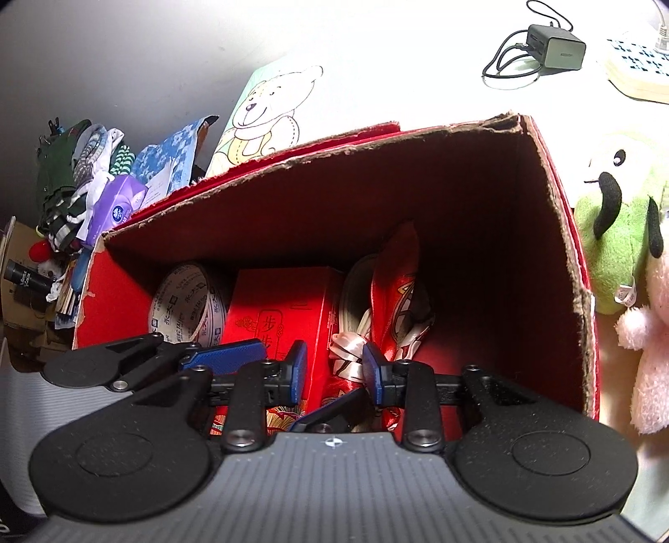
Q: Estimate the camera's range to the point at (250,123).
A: 411 millimeters
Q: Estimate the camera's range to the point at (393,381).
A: 98 millimeters
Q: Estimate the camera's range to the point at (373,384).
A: 104 millimeters
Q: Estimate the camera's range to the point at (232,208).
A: 163 millimeters
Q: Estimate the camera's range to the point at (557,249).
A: 79 millimeters
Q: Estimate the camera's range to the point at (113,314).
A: 209 millimeters
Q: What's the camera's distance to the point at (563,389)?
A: 72 millimeters
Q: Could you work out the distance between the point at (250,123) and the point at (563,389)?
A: 467 millimeters
